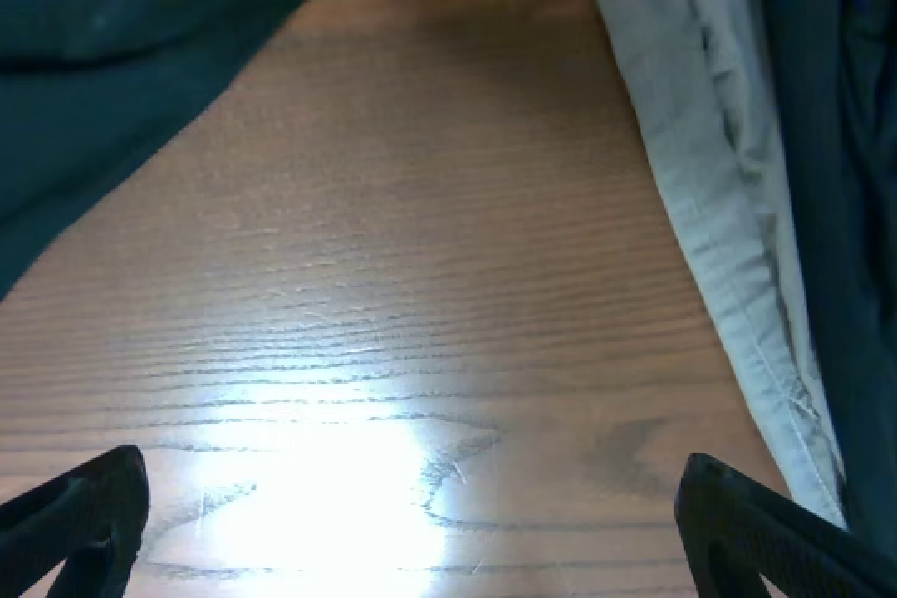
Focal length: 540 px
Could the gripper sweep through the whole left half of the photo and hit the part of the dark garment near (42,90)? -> yes
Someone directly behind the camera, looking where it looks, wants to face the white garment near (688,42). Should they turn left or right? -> right
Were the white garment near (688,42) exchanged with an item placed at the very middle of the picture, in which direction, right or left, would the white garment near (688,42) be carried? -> left
